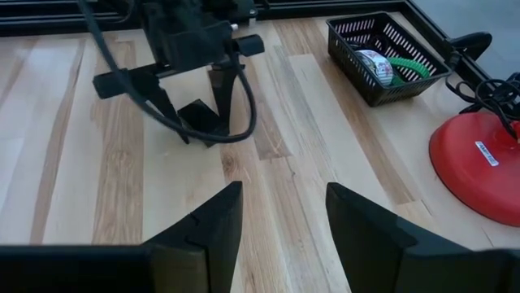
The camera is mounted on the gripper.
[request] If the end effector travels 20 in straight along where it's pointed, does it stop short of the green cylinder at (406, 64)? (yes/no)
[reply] no
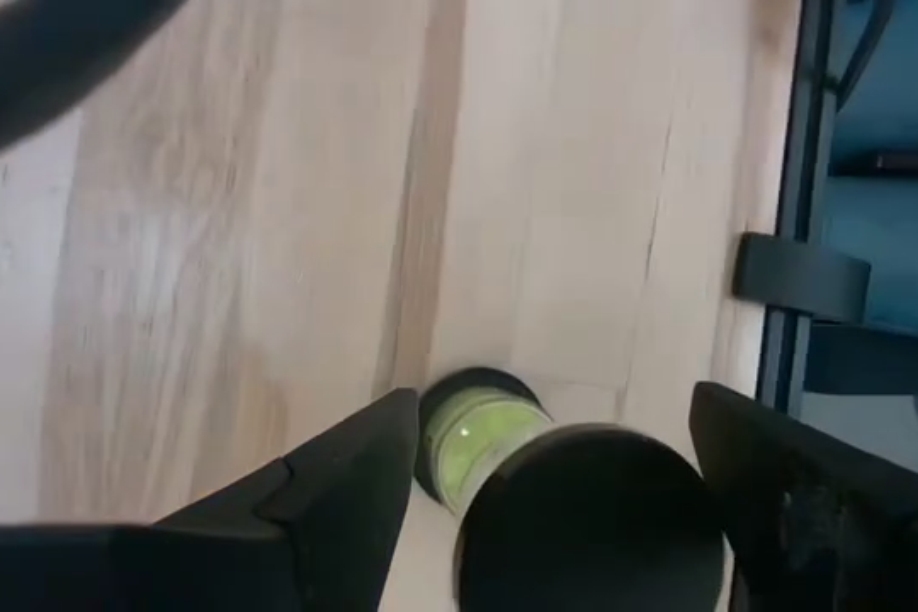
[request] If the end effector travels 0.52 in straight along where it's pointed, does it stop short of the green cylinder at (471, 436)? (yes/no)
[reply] yes
